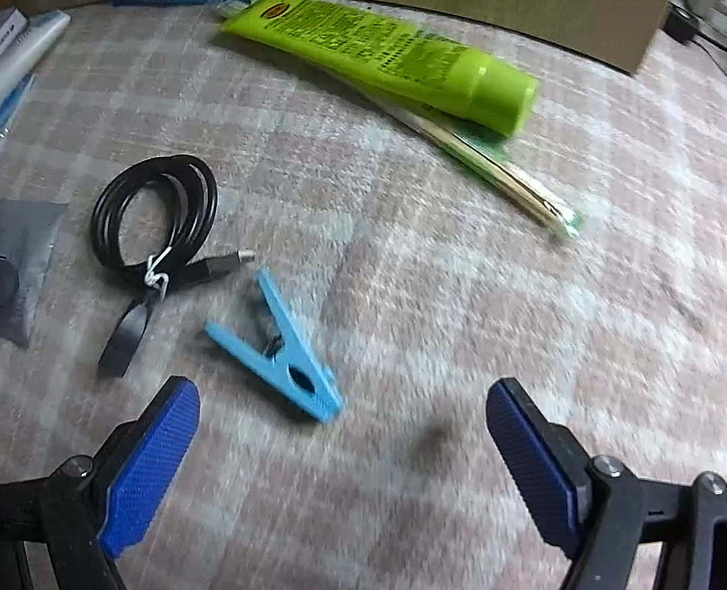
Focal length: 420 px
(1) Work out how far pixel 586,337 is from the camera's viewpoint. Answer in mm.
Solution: I'd estimate 128 millimetres.
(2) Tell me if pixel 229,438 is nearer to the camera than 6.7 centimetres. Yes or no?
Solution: no
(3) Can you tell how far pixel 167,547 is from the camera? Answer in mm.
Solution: Depth: 123 millimetres.
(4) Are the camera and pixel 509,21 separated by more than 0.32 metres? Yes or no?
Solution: no
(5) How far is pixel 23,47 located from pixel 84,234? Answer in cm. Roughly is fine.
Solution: It's about 18 centimetres.
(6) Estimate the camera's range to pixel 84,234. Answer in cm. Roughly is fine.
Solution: Its depth is about 15 centimetres.
